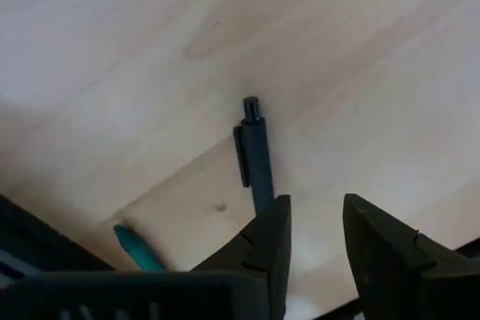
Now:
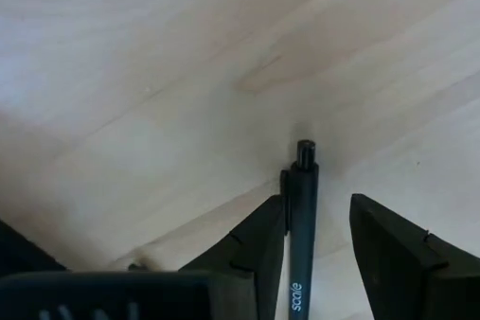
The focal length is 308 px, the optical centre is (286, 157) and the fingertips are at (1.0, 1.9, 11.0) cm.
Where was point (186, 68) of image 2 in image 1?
[138, 41]
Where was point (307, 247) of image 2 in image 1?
[266, 195]
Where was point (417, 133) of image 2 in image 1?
[349, 83]
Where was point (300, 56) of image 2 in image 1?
[235, 20]
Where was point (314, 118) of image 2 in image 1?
[255, 76]
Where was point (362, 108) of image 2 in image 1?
[295, 63]
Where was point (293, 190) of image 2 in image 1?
[245, 142]
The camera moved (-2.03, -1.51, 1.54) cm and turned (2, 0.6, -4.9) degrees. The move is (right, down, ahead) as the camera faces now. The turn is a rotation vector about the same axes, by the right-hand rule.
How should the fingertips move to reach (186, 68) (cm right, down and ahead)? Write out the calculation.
Match in image 1: (138, 41)
Lens distortion: small
Corrected for the turn = (138, 41) rotated by (-2, -0.6, 4.9) degrees = (146, 40)
Shift in x = 146 - 186 = -40 px
Pixels from centre = 146 - 286 = -140 px
Depth = (focal length * move right - pixels from centre * move ahead) / shift = (308 * (-2.03) - (-140) * 1.54) / (-40) = (-625.24 - (-215.6)) / (-40) = -409.64 / (-40) = 10.2 cm
Right of the camera = (x - centre x) * depth / focal length = (186 - 286) * 10.2 / 308 = -3.3 cm
Down from the camera = (y - centre y) * depth / focal length = (68 - 157) * 10.2 / 308 = -2.9 cm
Offset = (right, down, depth) - fingertips = (-3.3, -2.9, 10.2) - (1.0, 1.9, 11.0) = (-4.3, -4.8, -0.8) cm
Would the fingertips close on that exact spot? no
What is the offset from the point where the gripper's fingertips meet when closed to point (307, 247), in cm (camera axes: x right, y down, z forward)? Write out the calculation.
Match in image 1: (266, 195)
Lens distortion: small
Corrected for the turn = (266, 195) rotated by (-2, -0.6, 4.9) degrees = (259, 204)
Shift in x = 259 - 307 = -48 px
Pixels from centre = 259 - 286 = -27 px
Depth = (focal length * move right - pixels from centre * move ahead) / shift = (308 * (-2.03) - (-27) * 1.54) / (-48) = (-625.24 - (-41.58)) / (-48) = -583.66 / (-48) = 12.2 cm
Right of the camera = (x - centre x) * depth / focal length = (307 - 286) * 12.2 / 308 = 0.8 cm
Down from the camera = (y - centre y) * depth / focal length = (247 - 157) * 12.2 / 308 = 3.6 cm
Offset = (right, down, depth) - fingertips = (0.8, 3.6, 12.2) - (1.0, 1.9, 11.0) = (-0.2, 1.7, 1.2) cm
Would the fingertips close on that exact spot? no
